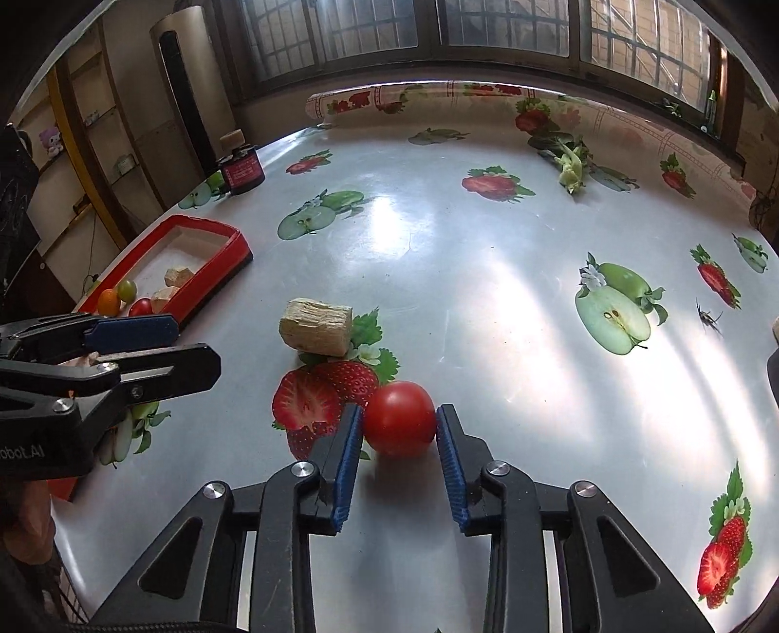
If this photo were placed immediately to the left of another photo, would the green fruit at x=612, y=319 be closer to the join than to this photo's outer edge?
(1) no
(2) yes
2

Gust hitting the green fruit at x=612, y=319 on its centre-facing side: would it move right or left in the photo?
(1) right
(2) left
1

